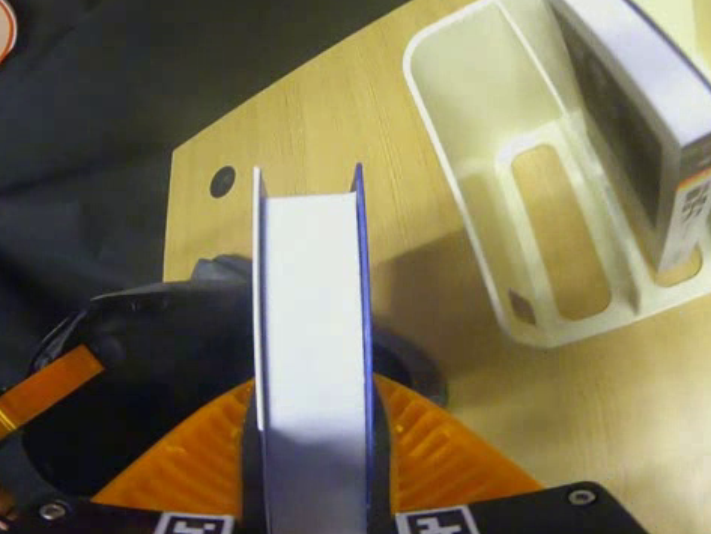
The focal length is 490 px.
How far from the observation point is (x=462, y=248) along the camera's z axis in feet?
1.543

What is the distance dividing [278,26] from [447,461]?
0.638m

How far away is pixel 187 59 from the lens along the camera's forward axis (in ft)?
1.952

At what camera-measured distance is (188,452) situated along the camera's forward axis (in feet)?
0.343

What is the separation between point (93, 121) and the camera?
0.647 metres

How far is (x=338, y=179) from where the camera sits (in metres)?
0.589

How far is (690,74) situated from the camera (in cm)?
15.6

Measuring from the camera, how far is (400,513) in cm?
8.0

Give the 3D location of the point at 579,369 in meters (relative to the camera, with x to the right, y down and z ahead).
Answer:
(0.191, 0.105, 0.375)

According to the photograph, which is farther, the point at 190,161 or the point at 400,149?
the point at 190,161

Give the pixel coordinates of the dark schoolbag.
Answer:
[128,376]

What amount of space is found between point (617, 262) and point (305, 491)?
0.350m

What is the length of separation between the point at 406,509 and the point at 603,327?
1.135 ft

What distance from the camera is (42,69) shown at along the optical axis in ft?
1.718

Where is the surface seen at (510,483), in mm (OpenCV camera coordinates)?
(35, 55, 94)

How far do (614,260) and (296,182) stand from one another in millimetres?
413

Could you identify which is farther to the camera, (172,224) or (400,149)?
(172,224)

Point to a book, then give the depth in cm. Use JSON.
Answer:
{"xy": [314, 388], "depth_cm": 13.2}

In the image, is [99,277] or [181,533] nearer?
[181,533]
